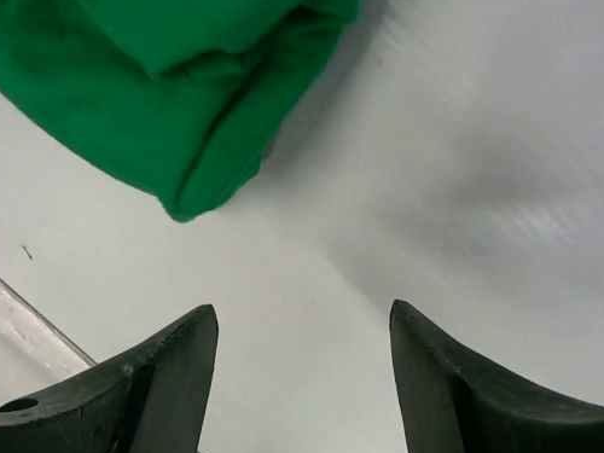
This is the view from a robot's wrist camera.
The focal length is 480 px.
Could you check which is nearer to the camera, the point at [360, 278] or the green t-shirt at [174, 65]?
The green t-shirt at [174, 65], I think.
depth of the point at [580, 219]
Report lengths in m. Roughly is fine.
0.15 m.
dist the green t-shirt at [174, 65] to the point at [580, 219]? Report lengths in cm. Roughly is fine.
Just about 13 cm.
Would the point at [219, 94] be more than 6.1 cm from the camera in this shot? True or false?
true
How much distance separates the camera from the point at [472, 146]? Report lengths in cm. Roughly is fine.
15 cm from the camera.
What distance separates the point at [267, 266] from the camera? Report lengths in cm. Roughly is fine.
Somewhere near 23 cm.
